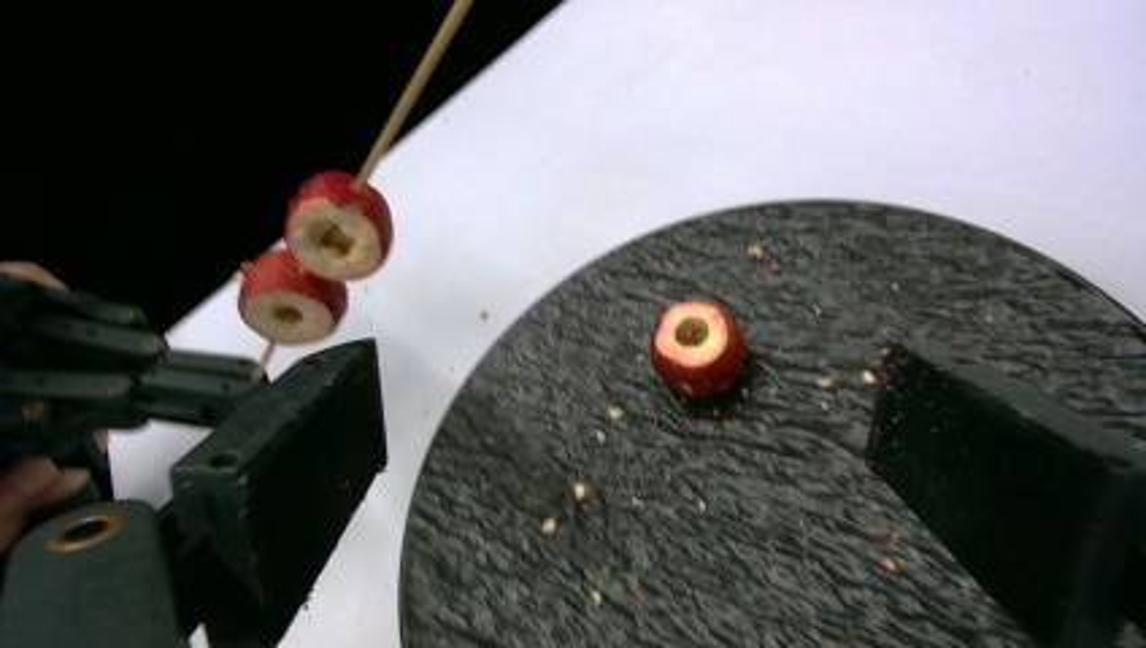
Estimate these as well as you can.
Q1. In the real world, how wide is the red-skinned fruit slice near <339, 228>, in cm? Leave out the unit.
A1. 2.8

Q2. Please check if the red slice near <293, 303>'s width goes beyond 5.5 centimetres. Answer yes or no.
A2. No

